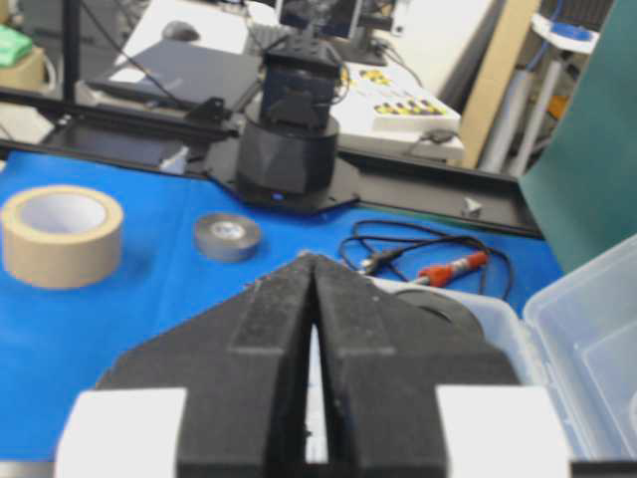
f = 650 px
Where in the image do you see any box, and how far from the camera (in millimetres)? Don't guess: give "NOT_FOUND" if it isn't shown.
[510, 337], 523 mm
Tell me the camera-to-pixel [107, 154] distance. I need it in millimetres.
821 mm
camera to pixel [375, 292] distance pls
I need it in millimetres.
115 mm
